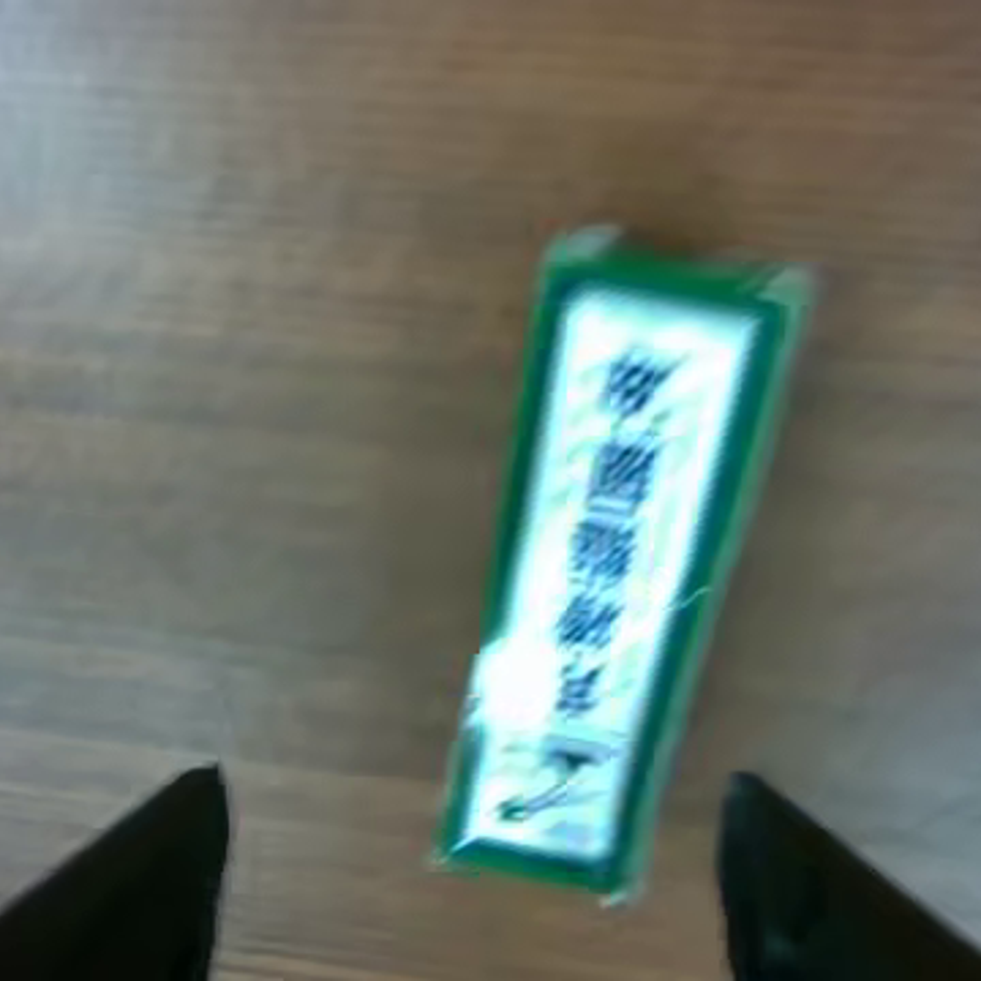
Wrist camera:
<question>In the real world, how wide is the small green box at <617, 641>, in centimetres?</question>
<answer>3.2 cm</answer>
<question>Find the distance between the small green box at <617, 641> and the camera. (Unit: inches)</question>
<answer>5.0 in</answer>
